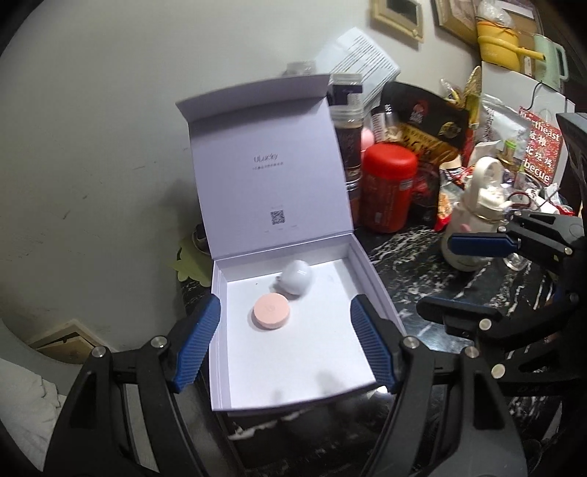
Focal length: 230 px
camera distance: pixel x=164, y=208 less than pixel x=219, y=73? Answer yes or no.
no
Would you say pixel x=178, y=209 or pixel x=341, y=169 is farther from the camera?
pixel x=178, y=209
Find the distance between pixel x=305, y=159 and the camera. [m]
~0.319 meters
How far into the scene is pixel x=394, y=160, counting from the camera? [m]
~0.325 meters
